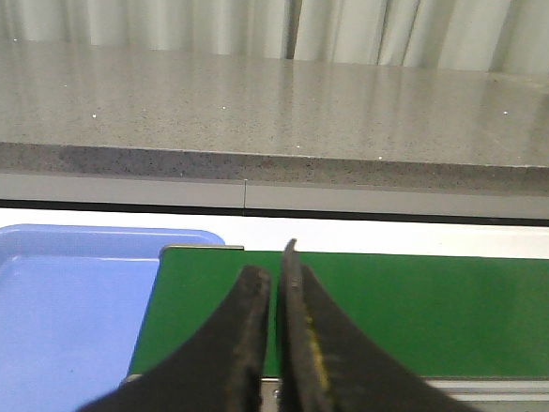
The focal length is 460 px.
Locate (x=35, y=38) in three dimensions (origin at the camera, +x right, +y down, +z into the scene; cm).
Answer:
(-57.2, -40.0, 110.0)

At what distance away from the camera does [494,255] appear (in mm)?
593

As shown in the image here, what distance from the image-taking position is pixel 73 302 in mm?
464

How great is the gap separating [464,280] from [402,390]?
0.396 meters

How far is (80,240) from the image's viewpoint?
1.710ft

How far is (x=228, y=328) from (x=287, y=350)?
0.041ft

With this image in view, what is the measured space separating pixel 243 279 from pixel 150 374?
4.1 centimetres

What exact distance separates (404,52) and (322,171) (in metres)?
0.687

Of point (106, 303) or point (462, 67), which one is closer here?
point (106, 303)

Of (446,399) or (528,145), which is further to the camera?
(528,145)

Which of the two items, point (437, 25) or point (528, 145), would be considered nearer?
point (528, 145)

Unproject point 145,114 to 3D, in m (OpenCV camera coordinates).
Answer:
(-0.197, -0.141, 0.702)

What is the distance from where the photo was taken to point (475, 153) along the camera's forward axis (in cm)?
65.1

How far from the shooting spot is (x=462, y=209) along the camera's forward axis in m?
0.646

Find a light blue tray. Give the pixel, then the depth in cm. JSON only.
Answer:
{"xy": [62, 312], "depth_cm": 45.1}

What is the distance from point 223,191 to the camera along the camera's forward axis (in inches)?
24.74

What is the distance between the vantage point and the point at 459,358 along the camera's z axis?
0.344 metres

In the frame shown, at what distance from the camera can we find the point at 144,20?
1092mm
